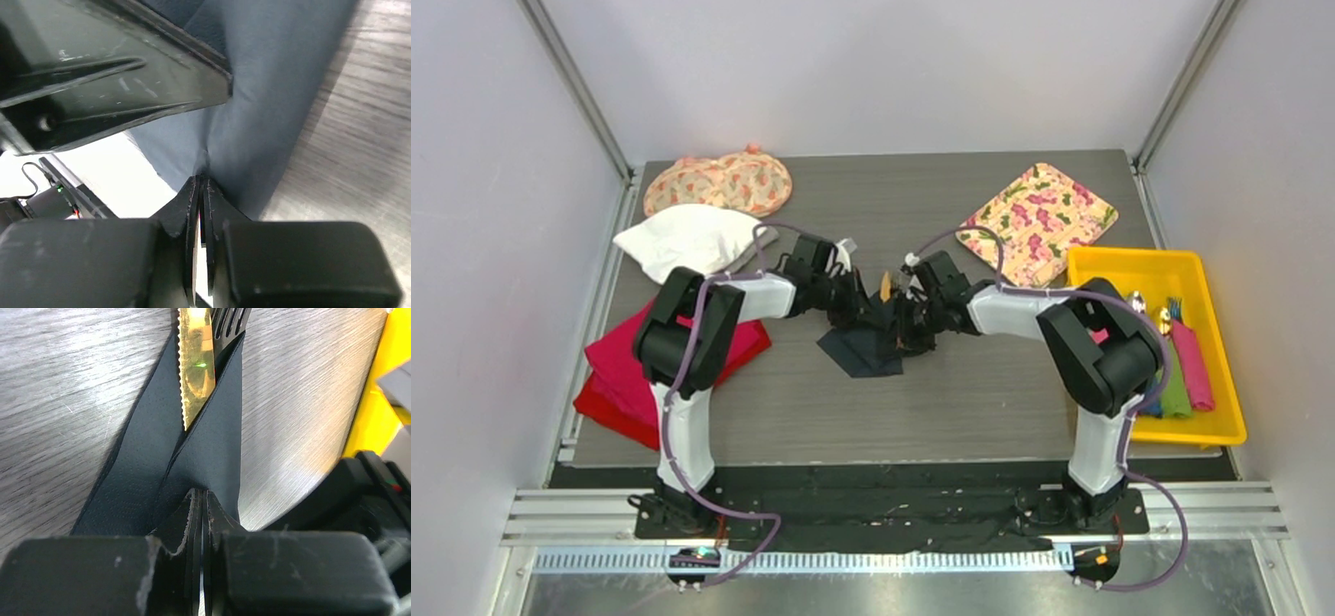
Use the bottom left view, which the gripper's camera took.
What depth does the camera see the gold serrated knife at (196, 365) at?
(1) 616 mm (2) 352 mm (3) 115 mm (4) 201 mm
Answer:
3
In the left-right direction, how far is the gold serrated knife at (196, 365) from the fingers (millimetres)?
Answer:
left 1 mm
